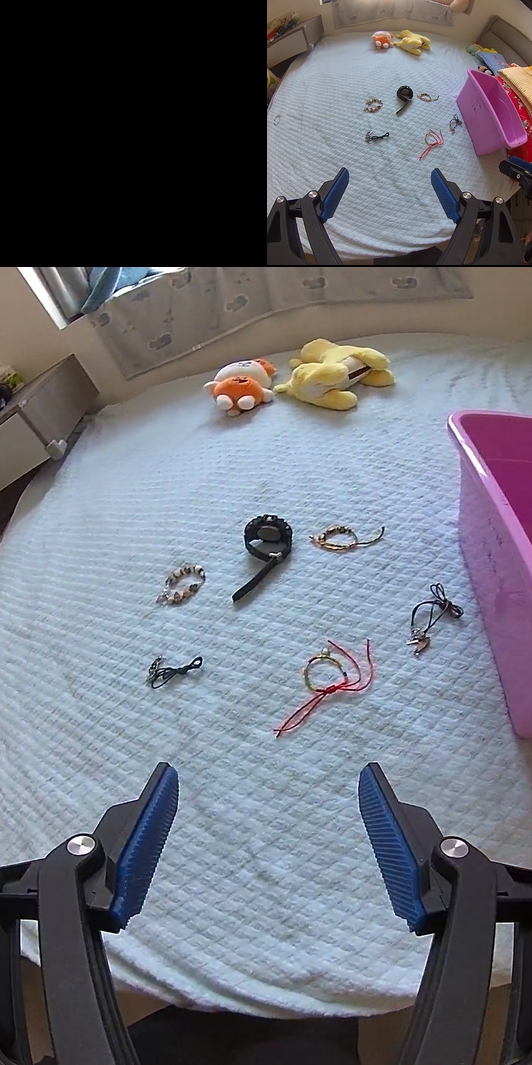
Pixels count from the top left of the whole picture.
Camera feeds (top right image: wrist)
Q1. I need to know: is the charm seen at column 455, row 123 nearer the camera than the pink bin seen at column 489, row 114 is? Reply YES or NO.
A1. NO

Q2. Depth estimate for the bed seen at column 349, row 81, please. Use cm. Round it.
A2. 52 centimeters

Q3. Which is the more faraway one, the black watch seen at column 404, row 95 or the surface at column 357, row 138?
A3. the black watch seen at column 404, row 95

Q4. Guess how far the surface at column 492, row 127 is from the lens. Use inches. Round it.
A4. 13 inches

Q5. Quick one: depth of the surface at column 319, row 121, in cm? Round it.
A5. 41 centimeters

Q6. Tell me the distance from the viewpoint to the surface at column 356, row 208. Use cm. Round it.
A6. 31 centimeters

